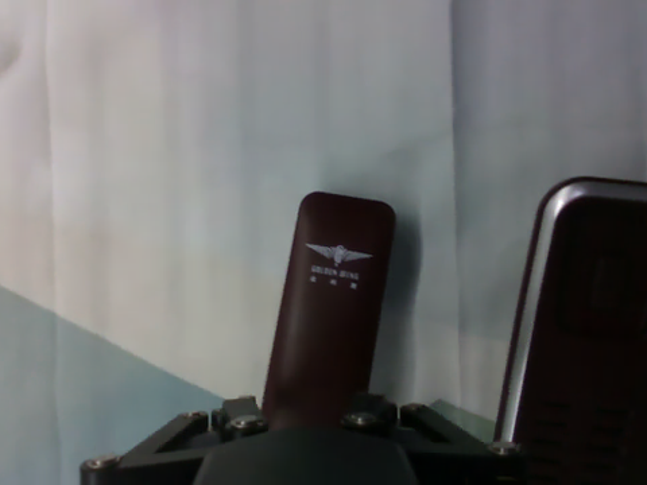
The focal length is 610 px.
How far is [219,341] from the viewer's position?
315mm

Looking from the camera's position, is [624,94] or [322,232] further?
[624,94]

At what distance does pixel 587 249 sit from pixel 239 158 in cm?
17.1

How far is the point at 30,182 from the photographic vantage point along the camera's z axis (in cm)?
31.7

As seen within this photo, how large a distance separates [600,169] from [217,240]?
0.199 meters

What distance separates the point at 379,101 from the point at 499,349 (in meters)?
0.141

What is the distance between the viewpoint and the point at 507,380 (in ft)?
0.884

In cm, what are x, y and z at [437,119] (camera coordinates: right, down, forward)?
(5.8, -6.3, 31.3)

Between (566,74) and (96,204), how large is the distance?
25.1 centimetres

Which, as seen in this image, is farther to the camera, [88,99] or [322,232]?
[88,99]

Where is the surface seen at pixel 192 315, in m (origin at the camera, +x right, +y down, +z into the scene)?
(-0.068, 0.038, 0.315)

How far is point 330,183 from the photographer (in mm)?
314

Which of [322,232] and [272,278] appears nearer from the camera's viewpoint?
[322,232]

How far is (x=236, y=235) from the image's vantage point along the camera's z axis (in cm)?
31.5

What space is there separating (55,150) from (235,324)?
0.427 feet

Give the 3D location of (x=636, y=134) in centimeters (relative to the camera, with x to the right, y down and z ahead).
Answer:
(15.9, -5.5, 31.2)

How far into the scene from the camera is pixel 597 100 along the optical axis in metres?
0.313

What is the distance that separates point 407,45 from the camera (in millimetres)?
314

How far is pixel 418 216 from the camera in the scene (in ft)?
1.027

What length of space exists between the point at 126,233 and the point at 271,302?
8.4cm

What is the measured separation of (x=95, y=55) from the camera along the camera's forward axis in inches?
12.46
